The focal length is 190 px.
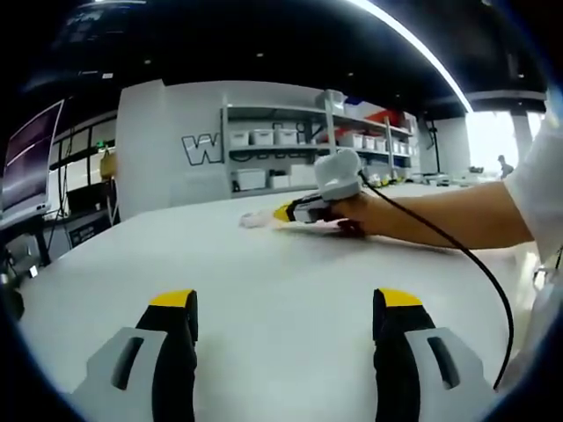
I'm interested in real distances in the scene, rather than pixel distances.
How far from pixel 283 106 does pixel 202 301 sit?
8.791 feet

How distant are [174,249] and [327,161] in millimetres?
306

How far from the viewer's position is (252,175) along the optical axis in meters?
2.465

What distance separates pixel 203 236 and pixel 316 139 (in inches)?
129.77

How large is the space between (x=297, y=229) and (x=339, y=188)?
14.3 cm

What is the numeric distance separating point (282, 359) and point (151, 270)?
0.225m

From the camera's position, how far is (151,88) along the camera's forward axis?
1.835 m

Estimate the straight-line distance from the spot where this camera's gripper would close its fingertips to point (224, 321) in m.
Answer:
0.062

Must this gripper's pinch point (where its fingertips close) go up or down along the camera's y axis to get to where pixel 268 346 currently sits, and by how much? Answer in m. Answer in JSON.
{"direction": "down", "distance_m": 0.042}

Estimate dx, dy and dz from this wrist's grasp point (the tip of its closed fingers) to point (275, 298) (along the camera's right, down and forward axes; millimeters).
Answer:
(-6, 31, 37)

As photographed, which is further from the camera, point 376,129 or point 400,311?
point 376,129

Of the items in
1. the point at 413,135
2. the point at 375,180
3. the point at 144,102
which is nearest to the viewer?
the point at 375,180

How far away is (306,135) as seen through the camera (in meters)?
3.238

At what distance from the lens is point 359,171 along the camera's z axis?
0.892ft

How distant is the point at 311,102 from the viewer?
125.68 inches

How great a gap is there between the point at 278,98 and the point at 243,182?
1708mm

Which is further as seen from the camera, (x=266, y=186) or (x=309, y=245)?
(x=266, y=186)

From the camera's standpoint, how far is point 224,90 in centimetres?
244.7

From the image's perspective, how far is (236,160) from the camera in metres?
2.722

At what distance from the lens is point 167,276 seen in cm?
19.9

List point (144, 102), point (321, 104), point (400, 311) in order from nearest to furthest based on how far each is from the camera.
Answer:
point (400, 311), point (144, 102), point (321, 104)

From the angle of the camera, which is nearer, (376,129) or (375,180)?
(375,180)

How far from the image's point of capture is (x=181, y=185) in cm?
238.5

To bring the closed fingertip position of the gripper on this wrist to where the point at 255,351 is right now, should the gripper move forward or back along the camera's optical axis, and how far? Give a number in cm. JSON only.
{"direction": "back", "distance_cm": 2.6}

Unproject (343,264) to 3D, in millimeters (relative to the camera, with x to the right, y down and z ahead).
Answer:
(72, 65, 216)

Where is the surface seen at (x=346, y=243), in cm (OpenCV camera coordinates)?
(9.8, 5.1, 28.4)

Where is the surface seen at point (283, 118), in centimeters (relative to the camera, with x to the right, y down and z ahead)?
(-1.7, -153.8, 283.2)
